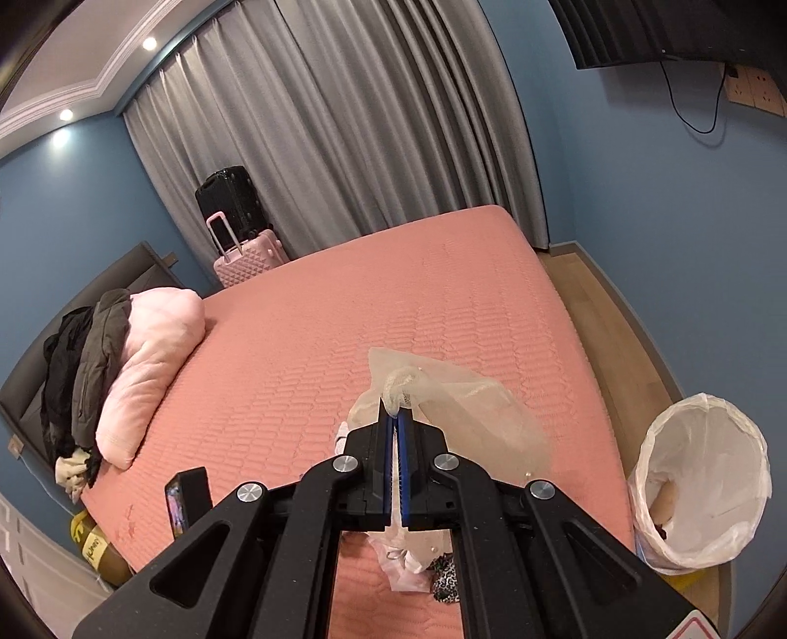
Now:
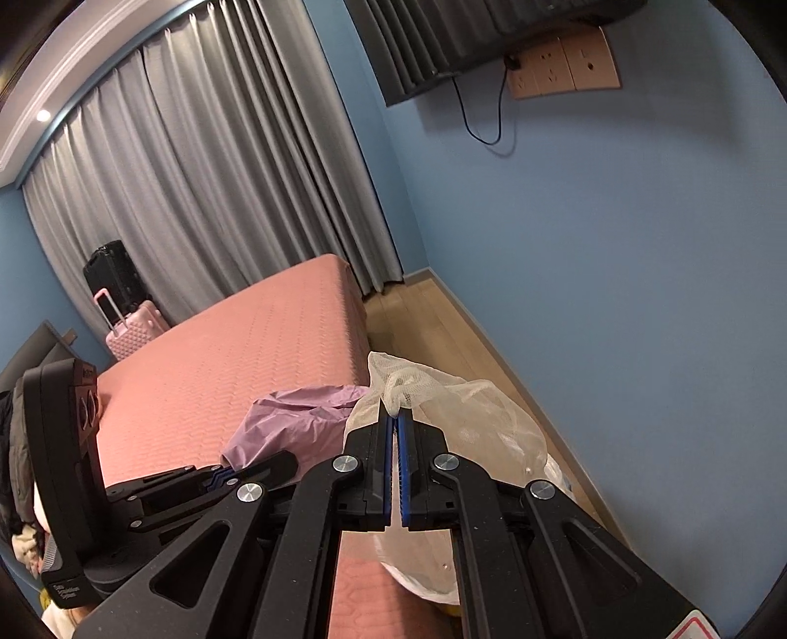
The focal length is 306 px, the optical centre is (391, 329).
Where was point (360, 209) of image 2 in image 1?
[517, 167]
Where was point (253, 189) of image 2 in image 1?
[406, 128]
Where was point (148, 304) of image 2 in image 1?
[269, 232]
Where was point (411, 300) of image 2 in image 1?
[557, 271]
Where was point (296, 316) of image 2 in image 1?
[480, 259]
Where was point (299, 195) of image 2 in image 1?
[456, 141]
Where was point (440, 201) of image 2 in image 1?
[614, 174]
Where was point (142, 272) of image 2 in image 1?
[266, 199]
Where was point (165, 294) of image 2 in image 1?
[289, 225]
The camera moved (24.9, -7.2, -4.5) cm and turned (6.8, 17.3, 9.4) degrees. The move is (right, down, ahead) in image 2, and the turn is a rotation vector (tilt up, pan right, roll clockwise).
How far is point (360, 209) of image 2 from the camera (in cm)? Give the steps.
Same point in image 1: (517, 167)
Lens distortion: too large to triangulate
Depth ≈ 154.9 cm
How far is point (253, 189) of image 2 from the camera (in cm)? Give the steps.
Same point in image 1: (406, 128)
Lens distortion: too large to triangulate
Depth ≈ 132.7 cm
